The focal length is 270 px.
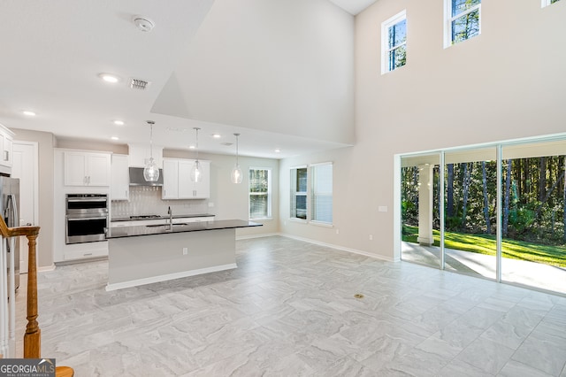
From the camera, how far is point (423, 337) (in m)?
2.80

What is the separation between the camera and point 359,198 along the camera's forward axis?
6.56 meters

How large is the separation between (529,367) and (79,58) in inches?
187

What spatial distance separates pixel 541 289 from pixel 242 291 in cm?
456

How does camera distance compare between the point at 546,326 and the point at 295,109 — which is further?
the point at 295,109

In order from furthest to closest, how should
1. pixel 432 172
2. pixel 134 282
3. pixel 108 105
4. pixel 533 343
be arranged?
1. pixel 432 172
2. pixel 134 282
3. pixel 108 105
4. pixel 533 343

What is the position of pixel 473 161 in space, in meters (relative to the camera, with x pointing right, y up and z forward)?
(3.45, 0.49, 4.86)

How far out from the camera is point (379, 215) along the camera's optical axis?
6.09m

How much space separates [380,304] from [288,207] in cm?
542

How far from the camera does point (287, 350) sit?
2588 mm

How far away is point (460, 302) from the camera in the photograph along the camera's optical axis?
3.73 metres

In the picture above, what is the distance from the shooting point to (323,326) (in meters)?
3.02

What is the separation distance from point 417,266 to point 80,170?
725 cm

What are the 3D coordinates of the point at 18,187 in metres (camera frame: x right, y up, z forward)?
(-4.13, 0.02, 4.18)

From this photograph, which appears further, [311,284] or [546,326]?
[311,284]

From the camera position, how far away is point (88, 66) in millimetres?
2473

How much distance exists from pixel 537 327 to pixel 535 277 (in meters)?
1.67

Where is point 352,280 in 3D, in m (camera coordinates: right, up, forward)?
(1.19, -1.57, 4.61)

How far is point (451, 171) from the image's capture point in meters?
5.14

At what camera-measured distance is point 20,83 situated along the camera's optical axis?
2.86 metres

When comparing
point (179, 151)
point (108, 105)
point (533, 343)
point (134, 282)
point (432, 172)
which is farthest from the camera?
point (179, 151)

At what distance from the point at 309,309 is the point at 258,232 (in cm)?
543
